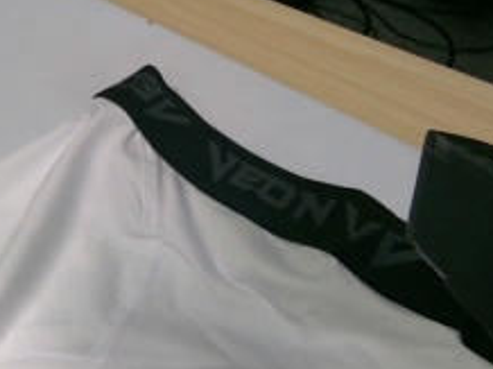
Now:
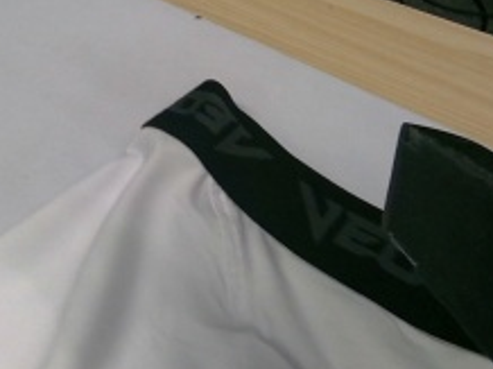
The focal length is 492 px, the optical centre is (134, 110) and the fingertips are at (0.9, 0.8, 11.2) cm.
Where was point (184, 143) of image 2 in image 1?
[122, 108]
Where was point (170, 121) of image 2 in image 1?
[114, 92]
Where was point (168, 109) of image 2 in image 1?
[114, 86]
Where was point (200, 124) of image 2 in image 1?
[135, 95]
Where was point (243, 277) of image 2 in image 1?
[155, 201]
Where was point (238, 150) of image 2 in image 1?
[164, 115]
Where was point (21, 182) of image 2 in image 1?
out of view
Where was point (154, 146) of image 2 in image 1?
[98, 110]
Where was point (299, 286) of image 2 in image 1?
[198, 210]
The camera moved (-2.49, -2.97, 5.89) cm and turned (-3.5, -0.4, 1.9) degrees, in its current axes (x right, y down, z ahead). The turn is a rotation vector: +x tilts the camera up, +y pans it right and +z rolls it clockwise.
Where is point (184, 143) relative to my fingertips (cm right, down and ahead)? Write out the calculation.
Match in image 1: (122, 108)
Lens distortion: small
With the camera's turn undone = (122, 108) rotated by (3.5, 0.4, -1.9) degrees = (125, 78)
Parallax in y = 78 - 143 = -65 px
Pixels from centre = 78 - 110 = -32 px
Depth = (focal length * move down - pixels from centre * move ahead) / parallax = (492 * (-2.97) - (-32) * 5.89) / (-65) = (-1461.24 - (-188.48)) / (-65) = -1272.76 / (-65) = 19.6 cm
Right of the camera = (x - centre x) * depth / focal length = (184 - 134) * 19.6 / 492 = 2.0 cm
Down from the camera = (y - centre y) * depth / focal length = (143 - 110) * 19.6 / 492 = 1.3 cm
Offset = (right, down, depth) - fingertips = (2.0, 1.3, 19.6) - (0.9, 0.8, 11.2) = (1.1, 0.5, 8.4) cm
Between the fingers? no
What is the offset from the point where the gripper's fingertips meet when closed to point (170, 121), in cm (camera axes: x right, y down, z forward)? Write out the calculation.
Match in image 1: (114, 92)
Lens distortion: small
With the camera's turn undone = (114, 92) rotated by (3.5, 0.4, -1.9) degrees = (116, 62)
Parallax in y = 62 - 121 = -59 px
Pixels from centre = 62 - 110 = -48 px
Depth = (focal length * move down - pixels from centre * move ahead) / parallax = (492 * (-2.97) - (-48) * 5.89) / (-59) = (-1461.24 - (-282.72)) / (-59) = -1178.52 / (-59) = 20.0 cm
Right of the camera = (x - centre x) * depth / focal length = (170 - 134) * 20.0 / 492 = 1.5 cm
Down from the camera = (y - centre y) * depth / focal length = (121 - 110) * 20.0 / 492 = 0.4 cm
Offset = (right, down, depth) - fingertips = (1.5, 0.4, 20.0) - (0.9, 0.8, 11.2) = (0.6, -0.4, 8.8) cm
Between the fingers? no
